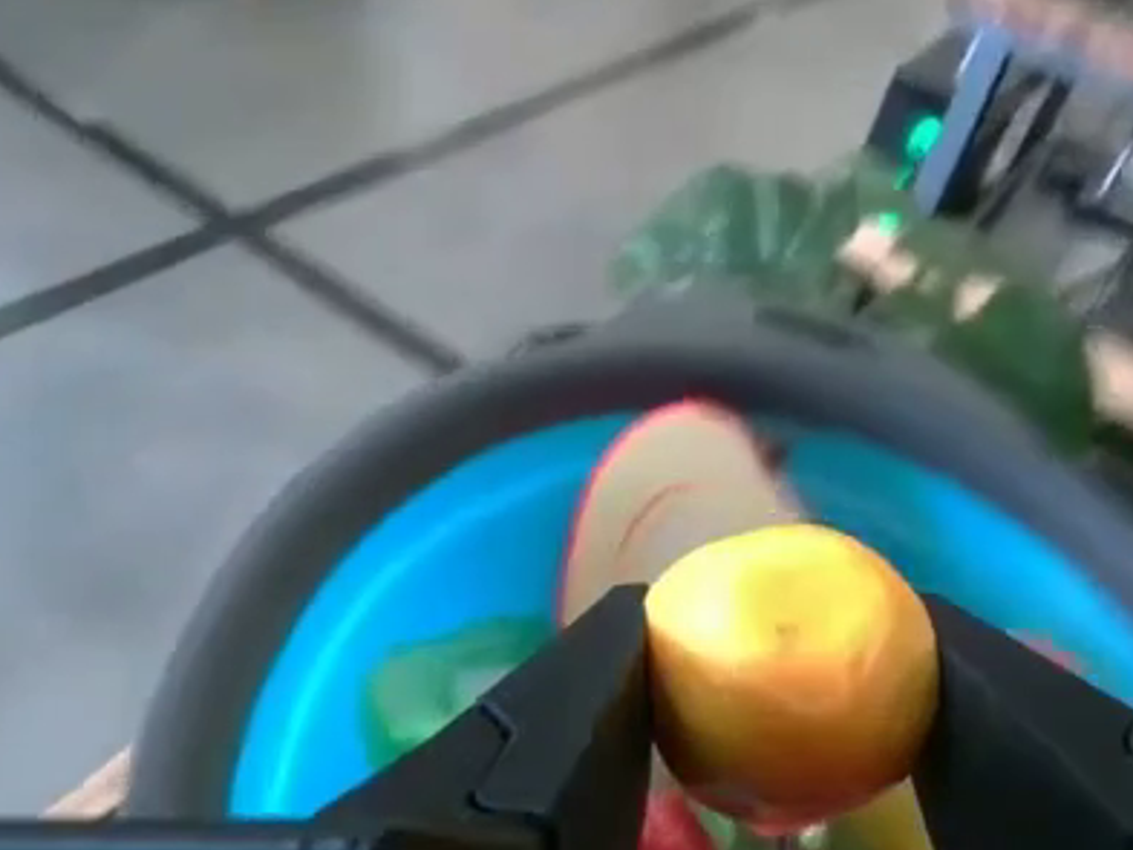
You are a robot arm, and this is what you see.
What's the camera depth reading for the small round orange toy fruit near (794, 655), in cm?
Approximately 8.5 cm
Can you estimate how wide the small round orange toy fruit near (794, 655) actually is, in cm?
Approximately 2.7 cm
